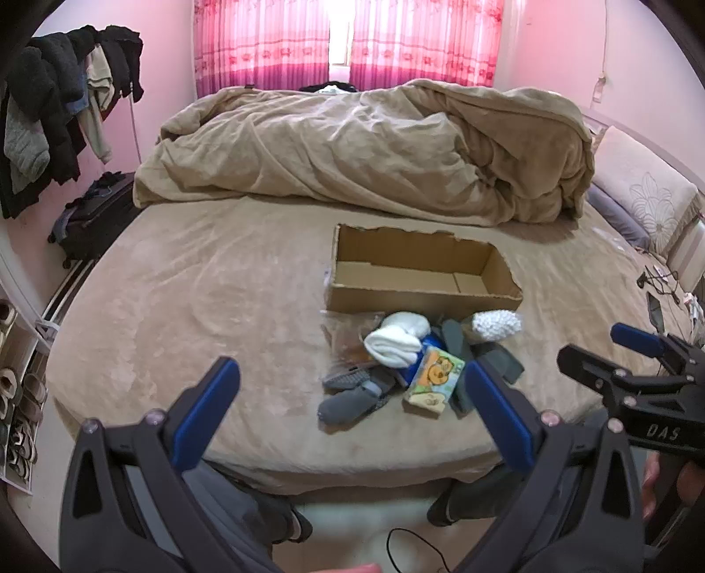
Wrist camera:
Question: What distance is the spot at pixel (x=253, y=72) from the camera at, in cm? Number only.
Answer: 192.1

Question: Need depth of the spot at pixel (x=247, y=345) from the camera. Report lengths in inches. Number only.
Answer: 12.1

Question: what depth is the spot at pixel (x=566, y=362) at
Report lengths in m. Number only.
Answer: 0.117

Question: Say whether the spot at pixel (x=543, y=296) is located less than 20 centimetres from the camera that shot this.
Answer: No

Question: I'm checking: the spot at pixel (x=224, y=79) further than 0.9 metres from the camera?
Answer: Yes

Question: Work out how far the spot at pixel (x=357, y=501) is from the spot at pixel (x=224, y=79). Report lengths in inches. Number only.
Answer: 127.0

